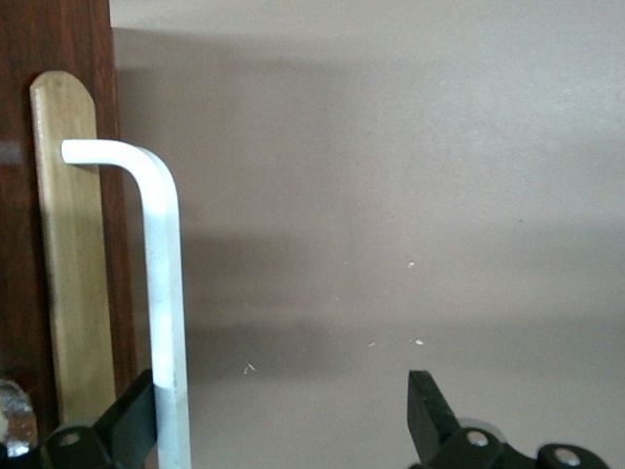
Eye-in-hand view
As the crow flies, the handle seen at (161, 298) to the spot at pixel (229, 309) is 160 millimeters.
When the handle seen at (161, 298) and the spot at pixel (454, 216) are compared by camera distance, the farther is the spot at pixel (454, 216).
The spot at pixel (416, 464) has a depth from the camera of 89 millimeters.
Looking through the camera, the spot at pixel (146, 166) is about 128 millimeters away.
